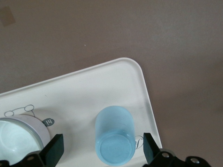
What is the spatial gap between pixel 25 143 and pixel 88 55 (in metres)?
0.198

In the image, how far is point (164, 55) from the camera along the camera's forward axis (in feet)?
0.823

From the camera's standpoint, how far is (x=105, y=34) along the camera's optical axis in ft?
0.801

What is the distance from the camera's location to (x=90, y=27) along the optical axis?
0.242 metres

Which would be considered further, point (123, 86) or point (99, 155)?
point (123, 86)

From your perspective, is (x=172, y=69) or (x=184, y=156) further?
(x=184, y=156)

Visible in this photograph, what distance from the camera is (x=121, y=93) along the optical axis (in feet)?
0.839

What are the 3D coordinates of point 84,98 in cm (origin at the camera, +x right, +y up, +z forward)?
(-5.2, -2.6, 25.6)

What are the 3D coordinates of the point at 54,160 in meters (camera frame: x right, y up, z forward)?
(-0.055, -0.072, 0.128)

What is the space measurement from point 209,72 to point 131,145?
20.9cm

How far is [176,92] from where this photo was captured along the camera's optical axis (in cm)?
26.0

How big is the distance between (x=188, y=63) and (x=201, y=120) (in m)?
0.119

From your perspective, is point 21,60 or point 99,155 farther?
point 21,60

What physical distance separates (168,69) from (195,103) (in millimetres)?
88

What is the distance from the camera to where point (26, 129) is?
20.3 cm

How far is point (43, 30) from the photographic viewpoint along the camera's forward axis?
24.1 cm

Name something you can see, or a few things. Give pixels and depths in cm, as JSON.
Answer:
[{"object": "light blue cup", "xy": [115, 139], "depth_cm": 16.7}]

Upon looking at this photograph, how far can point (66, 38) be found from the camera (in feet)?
0.799
